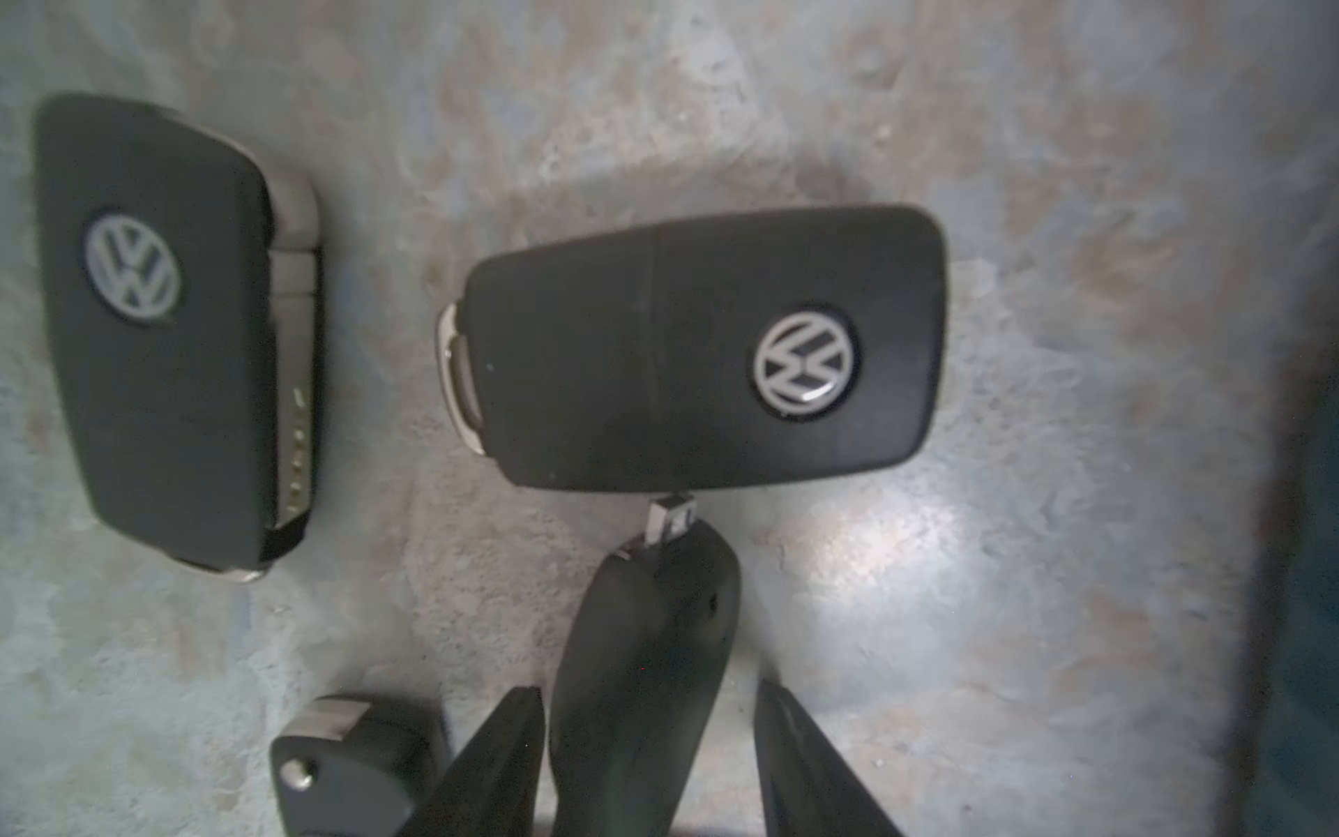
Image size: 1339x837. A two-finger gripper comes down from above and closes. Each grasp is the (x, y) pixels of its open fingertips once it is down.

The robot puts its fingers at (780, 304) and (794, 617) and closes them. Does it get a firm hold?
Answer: No

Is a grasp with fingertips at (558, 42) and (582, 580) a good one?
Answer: Yes

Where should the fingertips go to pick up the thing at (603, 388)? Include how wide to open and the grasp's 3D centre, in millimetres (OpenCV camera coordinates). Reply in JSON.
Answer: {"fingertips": [[645, 126], [675, 533]], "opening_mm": 55, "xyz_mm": [1, -11, 68]}

